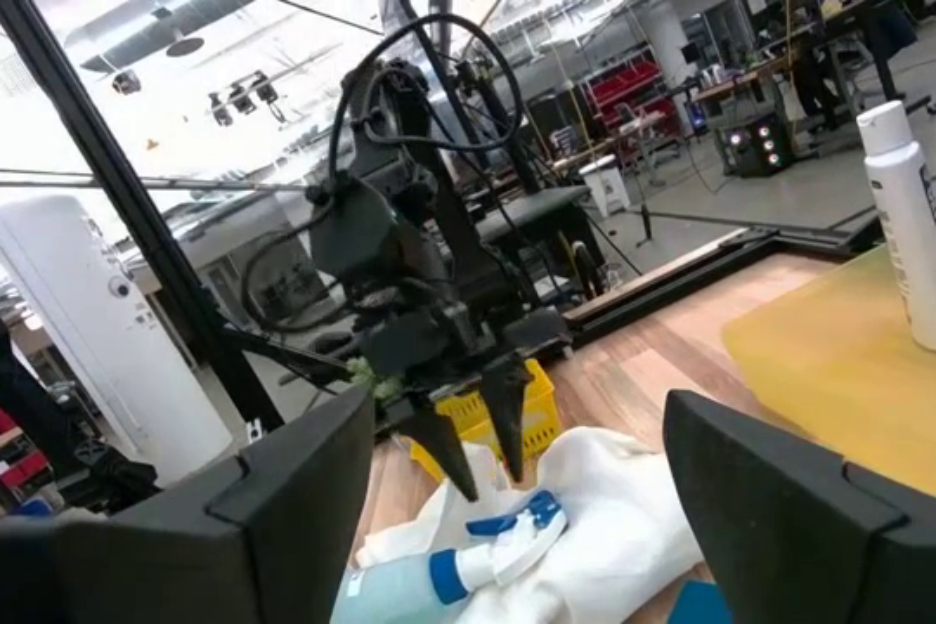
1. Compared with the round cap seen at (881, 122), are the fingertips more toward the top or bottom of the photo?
bottom
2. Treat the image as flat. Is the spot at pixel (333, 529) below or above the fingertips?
below
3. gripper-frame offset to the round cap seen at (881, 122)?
270 millimetres right, then 45 millimetres up, then 309 millimetres forward
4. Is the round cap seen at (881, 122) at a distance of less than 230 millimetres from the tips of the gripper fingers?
no
